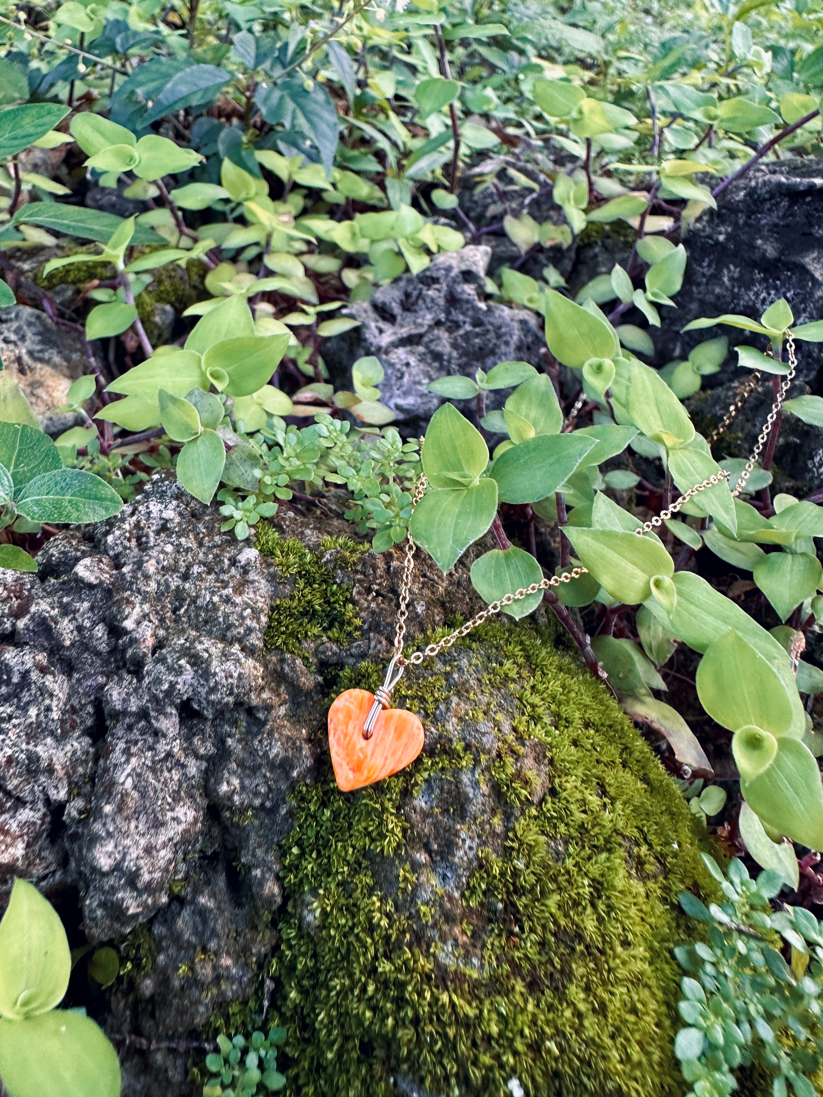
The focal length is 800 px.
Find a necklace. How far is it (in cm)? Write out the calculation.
Pixel: (401, 731)
Edge pixels: (331, 750), (796, 365)
Apparent size = sqrt((796 - 331)^2 + (750 - 365)^2) = 604 px
True size: about 13.9 cm
Distance = focal length * true size / apparent size = 800 * 13.9 / 604 = 18.4 cm
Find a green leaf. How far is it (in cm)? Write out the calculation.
Pixel: (80, 223)
Edge pixels: (18, 211), (165, 240)
Apparent size = sqrt((165 - 18)^2 + (240 - 211)^2) = 150 px
True size: about 4.9 cm
Distance = focal length * true size / apparent size = 800 * 4.9 / 150 = 26.1 cm
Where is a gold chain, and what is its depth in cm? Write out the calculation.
Pixel: (577, 572)
Edge pixels: (396, 634), (795, 371)
Apparent size = sqrt((795 - 396)^2 + (634 - 371)^2) = 478 px
True size: about 12.2 cm
Distance = focal length * true size / apparent size = 800 * 12.2 / 478 = 20.4 cm
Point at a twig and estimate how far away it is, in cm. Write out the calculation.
Pixel: (452, 109)
Edge pixels: (437, 23), (452, 192)
Apparent size = sqrt((452 - 437)^2 + (192 - 23)^2) = 170 px
True size: about 7.3 cm
Distance = focal length * true size / apparent size = 800 * 7.3 / 170 = 34.4 cm
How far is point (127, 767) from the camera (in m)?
0.178
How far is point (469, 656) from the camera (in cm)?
20.8
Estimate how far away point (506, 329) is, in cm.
29.0
